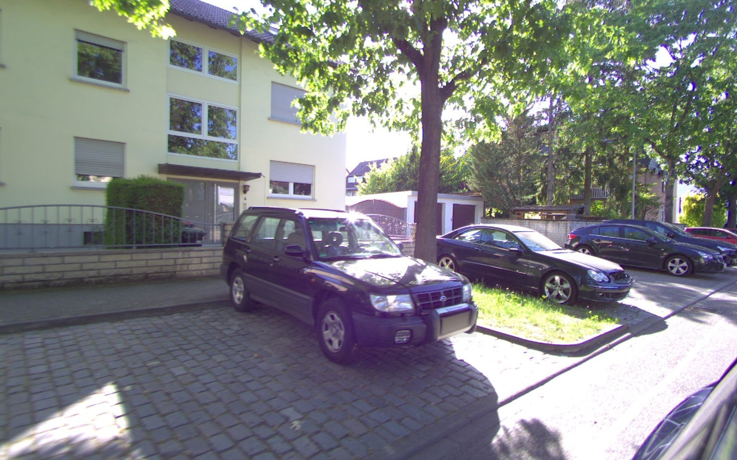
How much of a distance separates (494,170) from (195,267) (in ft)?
56.3

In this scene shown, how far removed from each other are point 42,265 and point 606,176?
2444 cm

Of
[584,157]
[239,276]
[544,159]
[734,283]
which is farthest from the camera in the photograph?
[584,157]

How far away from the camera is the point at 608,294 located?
23.0 feet

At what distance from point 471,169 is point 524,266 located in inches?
594

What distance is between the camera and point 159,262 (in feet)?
24.7

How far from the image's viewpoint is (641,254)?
1281 cm

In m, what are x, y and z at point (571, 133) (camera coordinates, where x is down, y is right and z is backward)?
(-5.42, 11.77, -22.82)

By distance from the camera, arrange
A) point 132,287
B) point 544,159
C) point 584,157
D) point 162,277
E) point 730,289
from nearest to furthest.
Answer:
point 132,287 < point 162,277 < point 730,289 < point 544,159 < point 584,157

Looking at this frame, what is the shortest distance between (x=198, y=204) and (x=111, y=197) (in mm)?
4703

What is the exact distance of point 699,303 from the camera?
7.97 m

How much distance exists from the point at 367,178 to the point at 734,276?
20767 mm

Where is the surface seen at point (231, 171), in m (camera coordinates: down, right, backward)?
(-1.75, -4.28, -12.08)

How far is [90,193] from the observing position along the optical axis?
1075 centimetres

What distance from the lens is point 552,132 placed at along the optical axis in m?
21.7

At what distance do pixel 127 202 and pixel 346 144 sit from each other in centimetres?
1026

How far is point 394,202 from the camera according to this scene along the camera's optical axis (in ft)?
61.1

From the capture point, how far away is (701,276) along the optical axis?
11.8m

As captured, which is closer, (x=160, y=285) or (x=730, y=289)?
(x=160, y=285)

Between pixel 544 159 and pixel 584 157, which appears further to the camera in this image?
pixel 584 157

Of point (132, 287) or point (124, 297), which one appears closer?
point (124, 297)

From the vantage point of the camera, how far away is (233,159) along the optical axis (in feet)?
44.0

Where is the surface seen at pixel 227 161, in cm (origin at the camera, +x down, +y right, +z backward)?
(-225, -483, -1330)
